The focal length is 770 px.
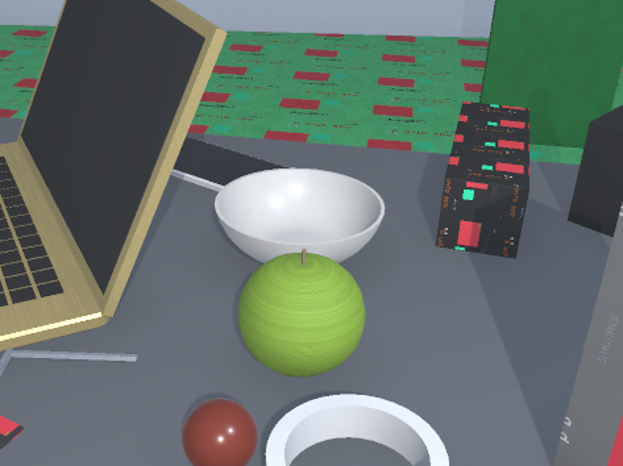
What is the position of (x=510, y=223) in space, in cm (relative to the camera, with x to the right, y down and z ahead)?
(15.9, -0.8, 62.1)

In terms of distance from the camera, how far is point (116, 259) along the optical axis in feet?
1.710

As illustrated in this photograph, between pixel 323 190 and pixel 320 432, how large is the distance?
0.273 metres

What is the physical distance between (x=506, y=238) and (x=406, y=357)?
0.548 ft

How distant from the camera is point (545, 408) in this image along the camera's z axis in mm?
476

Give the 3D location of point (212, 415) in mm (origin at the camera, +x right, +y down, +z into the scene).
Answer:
(-51, 95, 400)

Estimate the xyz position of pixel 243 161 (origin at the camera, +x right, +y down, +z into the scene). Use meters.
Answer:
(-0.068, -0.071, 0.767)

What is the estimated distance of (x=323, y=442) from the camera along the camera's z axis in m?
0.442

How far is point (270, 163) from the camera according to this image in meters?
0.764

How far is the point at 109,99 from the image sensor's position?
59.1 cm

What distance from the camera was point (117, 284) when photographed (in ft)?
1.703

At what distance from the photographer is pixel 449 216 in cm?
63.1

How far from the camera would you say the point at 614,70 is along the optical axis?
2.534 metres

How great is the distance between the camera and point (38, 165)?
703 millimetres
